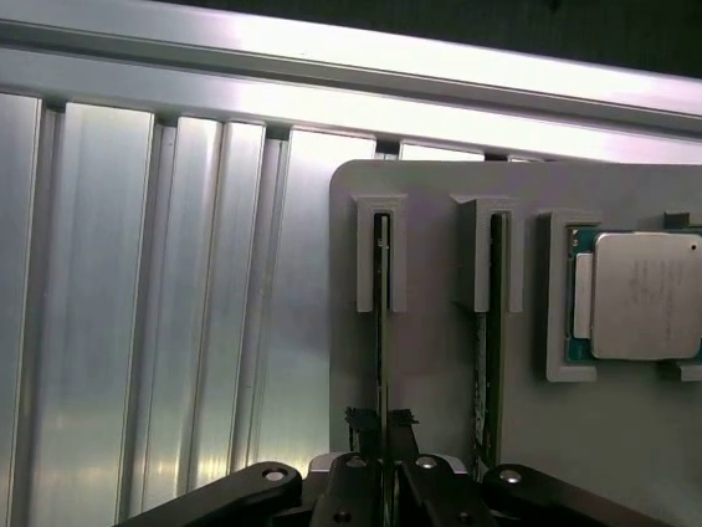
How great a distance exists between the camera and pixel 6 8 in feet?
0.567

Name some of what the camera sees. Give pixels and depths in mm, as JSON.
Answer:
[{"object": "square silver processor chip", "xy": [645, 297], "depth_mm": 159}, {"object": "ram", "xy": [382, 318], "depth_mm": 150}, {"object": "pale grey moulded plastic holder", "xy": [437, 344], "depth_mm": 172}]

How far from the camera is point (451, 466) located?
10.8 centimetres

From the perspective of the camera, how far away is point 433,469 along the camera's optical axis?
0.106 meters

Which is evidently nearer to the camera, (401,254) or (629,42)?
(401,254)

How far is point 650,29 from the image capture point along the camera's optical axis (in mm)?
1015

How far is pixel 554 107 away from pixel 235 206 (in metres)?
0.123

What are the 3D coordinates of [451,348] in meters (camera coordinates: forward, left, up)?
(0.172, -0.036, -0.030)

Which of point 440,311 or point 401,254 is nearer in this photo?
point 401,254

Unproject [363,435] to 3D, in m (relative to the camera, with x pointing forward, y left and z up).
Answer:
(0.131, -0.003, -0.047)

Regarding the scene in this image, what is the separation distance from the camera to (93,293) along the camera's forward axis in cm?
17.9

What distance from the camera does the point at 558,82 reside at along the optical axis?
177 millimetres

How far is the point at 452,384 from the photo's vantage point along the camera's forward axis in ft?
0.566

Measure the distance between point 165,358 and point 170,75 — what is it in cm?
10.3

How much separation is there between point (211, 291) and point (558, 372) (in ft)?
0.410

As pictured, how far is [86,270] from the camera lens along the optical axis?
0.179 m

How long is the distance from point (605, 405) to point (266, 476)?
0.435ft

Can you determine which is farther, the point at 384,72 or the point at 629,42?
the point at 629,42
